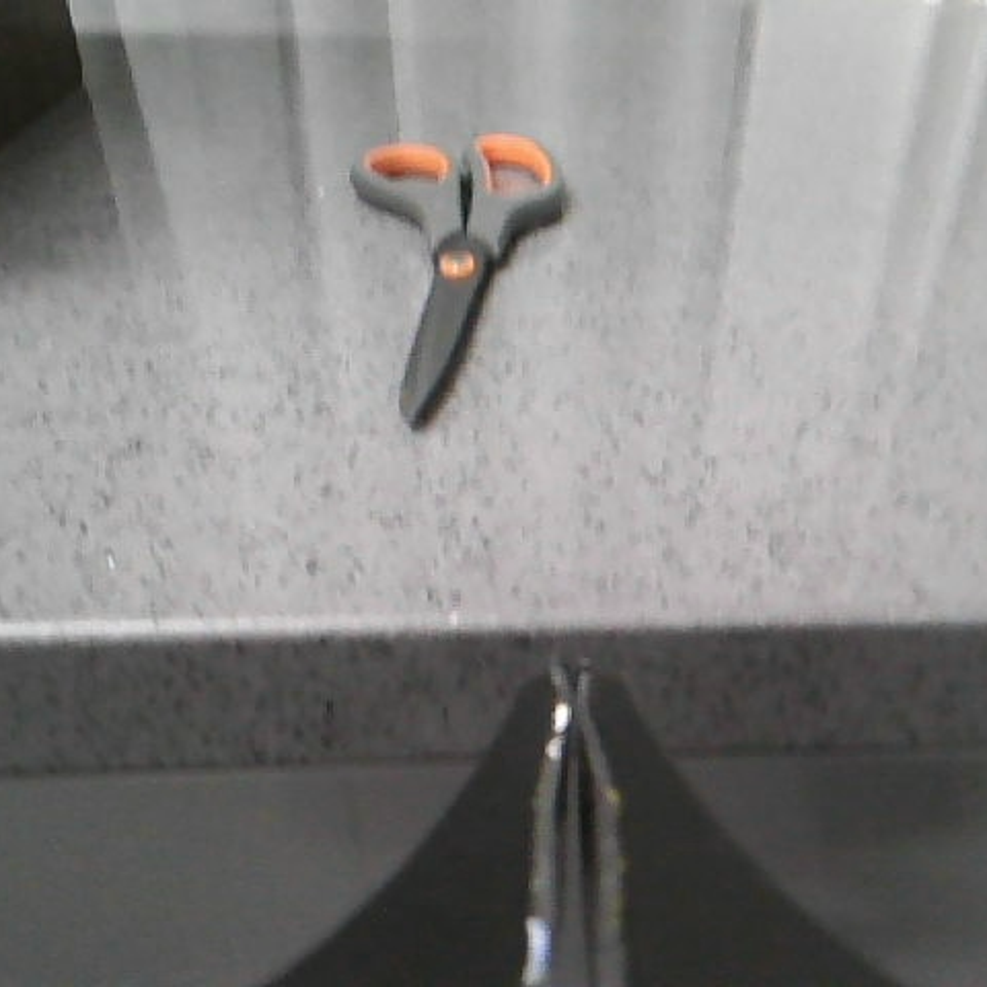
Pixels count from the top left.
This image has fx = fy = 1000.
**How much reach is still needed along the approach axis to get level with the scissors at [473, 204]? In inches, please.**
10 inches

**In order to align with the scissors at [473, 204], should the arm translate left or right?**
Left

